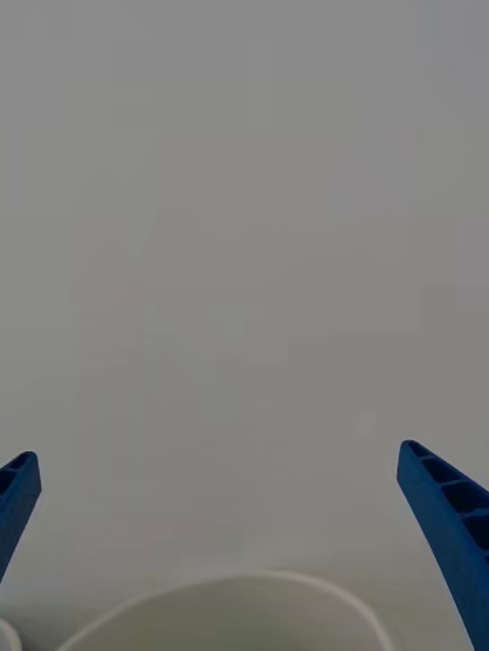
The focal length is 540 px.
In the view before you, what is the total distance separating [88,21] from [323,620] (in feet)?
1.38

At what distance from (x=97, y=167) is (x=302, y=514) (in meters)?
0.27

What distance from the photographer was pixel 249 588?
0.36m

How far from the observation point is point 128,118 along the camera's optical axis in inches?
13.94

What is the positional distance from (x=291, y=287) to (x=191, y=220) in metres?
0.08

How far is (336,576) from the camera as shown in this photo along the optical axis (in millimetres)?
367

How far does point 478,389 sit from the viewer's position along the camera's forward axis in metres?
0.35

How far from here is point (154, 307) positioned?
35.0 centimetres

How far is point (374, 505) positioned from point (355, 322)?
0.12 metres

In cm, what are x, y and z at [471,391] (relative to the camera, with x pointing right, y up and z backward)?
(14.3, -4.2, -34.7)

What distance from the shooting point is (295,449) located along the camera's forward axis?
0.35 m

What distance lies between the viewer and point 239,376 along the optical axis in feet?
1.15

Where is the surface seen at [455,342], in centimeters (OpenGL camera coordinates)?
(13.2, -1.0, -34.4)

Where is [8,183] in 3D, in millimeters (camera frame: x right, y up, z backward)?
(-162, 98, -358)

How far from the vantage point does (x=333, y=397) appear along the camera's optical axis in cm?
34.9

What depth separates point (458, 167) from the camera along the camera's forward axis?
33.8cm

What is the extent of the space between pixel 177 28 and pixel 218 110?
6.2cm

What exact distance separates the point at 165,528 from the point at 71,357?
0.13 m
